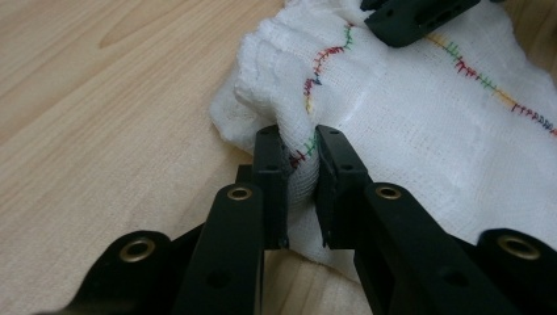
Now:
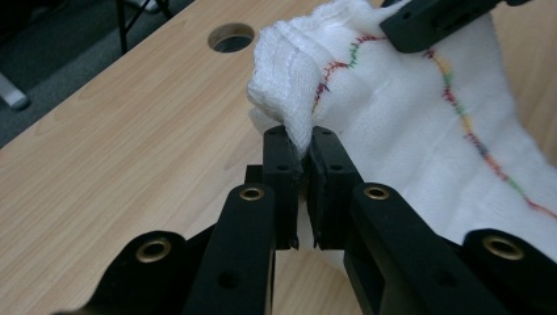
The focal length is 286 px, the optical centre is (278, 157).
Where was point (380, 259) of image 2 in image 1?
on the gripper
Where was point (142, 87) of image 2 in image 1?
out of view
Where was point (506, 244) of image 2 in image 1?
on the gripper
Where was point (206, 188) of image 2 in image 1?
[60, 73]
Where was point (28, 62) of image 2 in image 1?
out of view
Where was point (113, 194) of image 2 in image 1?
out of view
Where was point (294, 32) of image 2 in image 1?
moved
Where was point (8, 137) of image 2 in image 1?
out of view
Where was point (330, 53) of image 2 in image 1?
moved
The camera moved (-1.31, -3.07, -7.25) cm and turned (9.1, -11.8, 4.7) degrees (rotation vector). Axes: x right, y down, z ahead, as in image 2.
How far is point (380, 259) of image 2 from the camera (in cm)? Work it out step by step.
Match in image 1: it moves with the camera, so can't triangulate
Depth ≈ 5.9 cm
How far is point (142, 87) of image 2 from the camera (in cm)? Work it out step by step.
Match in image 1: out of view, so can't triangulate
Depth ≈ 27.1 cm
